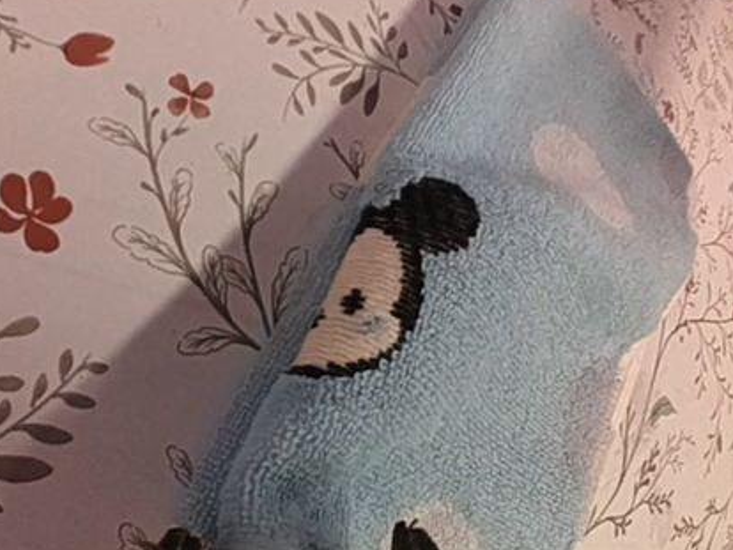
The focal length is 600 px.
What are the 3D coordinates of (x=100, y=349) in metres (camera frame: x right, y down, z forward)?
(-0.052, 0.015, 0.111)

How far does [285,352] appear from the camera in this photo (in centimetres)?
12.5

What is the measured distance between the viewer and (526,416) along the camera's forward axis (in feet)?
0.503

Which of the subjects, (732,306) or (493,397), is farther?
(732,306)

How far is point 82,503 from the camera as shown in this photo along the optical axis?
0.104m

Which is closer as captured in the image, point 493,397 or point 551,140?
point 493,397

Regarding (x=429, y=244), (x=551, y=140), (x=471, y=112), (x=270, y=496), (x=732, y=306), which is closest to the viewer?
(x=270, y=496)

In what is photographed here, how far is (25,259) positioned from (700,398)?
0.936 feet

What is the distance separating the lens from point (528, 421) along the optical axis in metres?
0.154

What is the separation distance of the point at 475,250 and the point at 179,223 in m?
0.064

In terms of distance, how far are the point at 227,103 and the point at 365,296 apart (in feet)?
0.191

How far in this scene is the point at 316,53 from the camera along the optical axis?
6.04 inches

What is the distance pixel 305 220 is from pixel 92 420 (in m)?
0.067

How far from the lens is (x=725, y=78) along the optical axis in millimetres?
370

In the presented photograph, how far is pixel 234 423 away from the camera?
12.5 cm

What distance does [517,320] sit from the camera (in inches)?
5.61

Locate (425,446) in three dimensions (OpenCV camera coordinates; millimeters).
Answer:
(13, 36, 123)

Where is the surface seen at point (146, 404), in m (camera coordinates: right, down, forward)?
(-0.044, 0.027, 0.115)

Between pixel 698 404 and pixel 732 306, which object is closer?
pixel 698 404

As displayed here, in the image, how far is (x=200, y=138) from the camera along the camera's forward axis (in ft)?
0.427

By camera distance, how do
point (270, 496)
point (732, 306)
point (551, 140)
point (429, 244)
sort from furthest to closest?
1. point (732, 306)
2. point (551, 140)
3. point (429, 244)
4. point (270, 496)

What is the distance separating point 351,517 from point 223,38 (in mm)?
113

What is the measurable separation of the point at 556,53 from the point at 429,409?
13.4 cm
